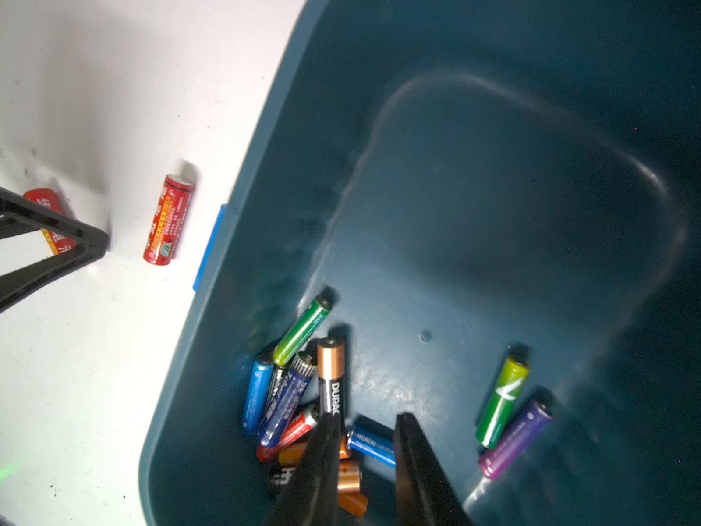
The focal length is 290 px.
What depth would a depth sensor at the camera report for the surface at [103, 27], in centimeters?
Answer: 16.0
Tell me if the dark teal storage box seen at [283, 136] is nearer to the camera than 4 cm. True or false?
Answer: false
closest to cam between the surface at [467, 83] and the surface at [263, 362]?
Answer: surface at [467, 83]
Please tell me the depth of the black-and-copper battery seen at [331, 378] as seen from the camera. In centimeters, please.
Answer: 15.1
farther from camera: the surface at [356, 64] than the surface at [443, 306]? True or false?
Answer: false
